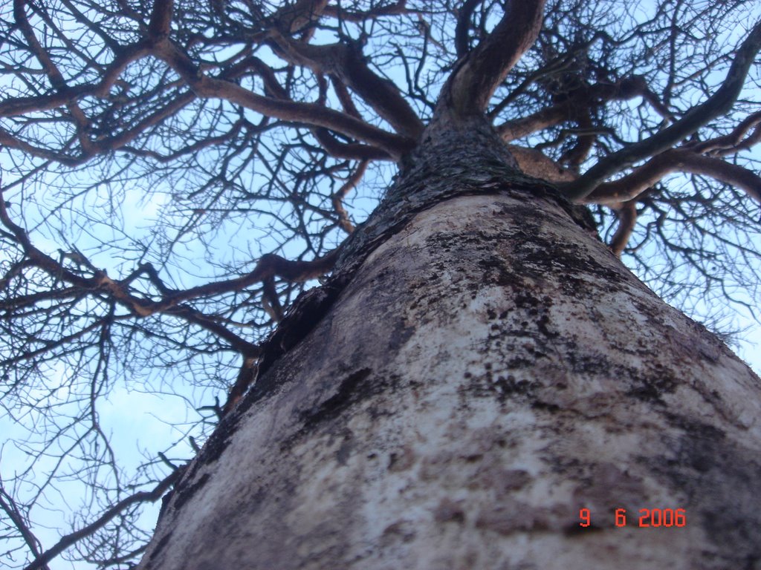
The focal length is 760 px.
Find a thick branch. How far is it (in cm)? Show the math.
Pixel: (352, 78)
Edge pixels: (273, 33), (422, 124)
Apparent span = sqrt((422 - 273)**2 + (124 - 33)**2) = 175 px
Physical span ~ 80.0 cm
Depth = focal length * physical span / apparent span = 760 * 80.0 / 175 = 347.4 cm
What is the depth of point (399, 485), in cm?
82.6
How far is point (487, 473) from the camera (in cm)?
81.4
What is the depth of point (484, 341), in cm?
98.6
